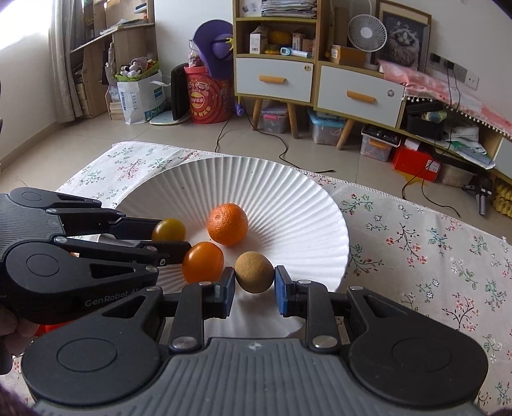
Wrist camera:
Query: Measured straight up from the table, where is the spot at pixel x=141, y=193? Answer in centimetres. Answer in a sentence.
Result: Its height is 4.1 cm.
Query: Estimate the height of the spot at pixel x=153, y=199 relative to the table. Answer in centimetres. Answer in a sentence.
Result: It's 3.4 cm up.
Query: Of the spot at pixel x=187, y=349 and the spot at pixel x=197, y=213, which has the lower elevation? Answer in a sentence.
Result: The spot at pixel x=197, y=213 is lower.
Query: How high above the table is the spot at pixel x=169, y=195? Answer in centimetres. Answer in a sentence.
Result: Its height is 3.1 cm.
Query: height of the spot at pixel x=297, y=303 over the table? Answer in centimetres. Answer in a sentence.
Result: Its height is 8.9 cm.
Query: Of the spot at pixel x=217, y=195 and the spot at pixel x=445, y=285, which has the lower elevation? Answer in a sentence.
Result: It's the spot at pixel x=445, y=285.
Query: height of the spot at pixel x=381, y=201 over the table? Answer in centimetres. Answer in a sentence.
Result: Its height is 0.0 cm.
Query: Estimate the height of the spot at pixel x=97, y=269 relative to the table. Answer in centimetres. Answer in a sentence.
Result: Its height is 9.4 cm.
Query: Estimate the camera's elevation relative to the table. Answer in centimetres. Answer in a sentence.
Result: It's 18.1 cm up.
